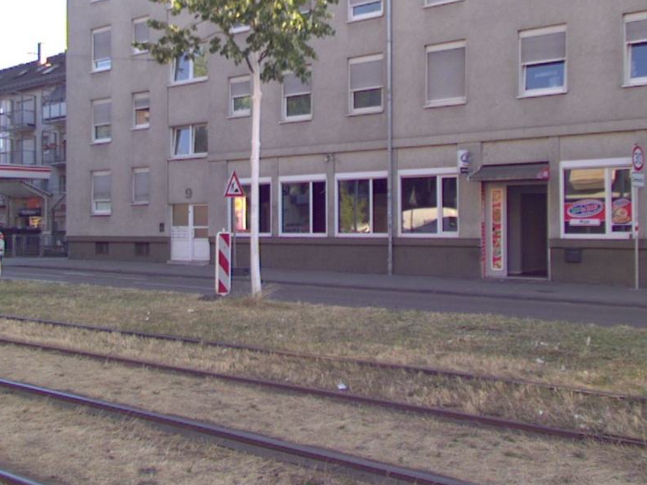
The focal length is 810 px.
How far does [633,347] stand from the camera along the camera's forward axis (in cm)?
872

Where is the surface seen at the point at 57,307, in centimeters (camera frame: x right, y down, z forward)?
(-461, 110, 1370)

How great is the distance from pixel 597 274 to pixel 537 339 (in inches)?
444

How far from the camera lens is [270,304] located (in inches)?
516

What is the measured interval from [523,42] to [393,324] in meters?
12.5

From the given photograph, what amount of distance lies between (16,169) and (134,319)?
42.4m

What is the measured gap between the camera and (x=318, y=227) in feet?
98.5

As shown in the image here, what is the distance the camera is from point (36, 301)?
14598 millimetres

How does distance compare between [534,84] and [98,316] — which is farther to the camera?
[534,84]

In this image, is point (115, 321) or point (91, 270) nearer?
point (115, 321)

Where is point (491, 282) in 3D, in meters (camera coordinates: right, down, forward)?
(4.17, 0.97, 21.09)

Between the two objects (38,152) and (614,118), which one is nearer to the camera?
(614,118)

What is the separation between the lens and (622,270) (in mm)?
19741

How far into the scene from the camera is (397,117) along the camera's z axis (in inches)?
901

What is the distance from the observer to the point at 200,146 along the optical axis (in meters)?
29.8

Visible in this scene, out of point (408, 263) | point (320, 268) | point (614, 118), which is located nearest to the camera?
point (614, 118)

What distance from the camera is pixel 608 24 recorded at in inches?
775

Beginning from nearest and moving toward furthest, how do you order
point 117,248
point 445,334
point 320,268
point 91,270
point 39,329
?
1. point 445,334
2. point 39,329
3. point 320,268
4. point 91,270
5. point 117,248

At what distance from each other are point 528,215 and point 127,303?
13.8m

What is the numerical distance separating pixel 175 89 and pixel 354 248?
9100 millimetres

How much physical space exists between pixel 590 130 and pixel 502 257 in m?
3.75

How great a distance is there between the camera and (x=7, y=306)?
1382cm

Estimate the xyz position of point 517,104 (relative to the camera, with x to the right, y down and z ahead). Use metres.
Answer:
(4.85, -3.40, 20.93)
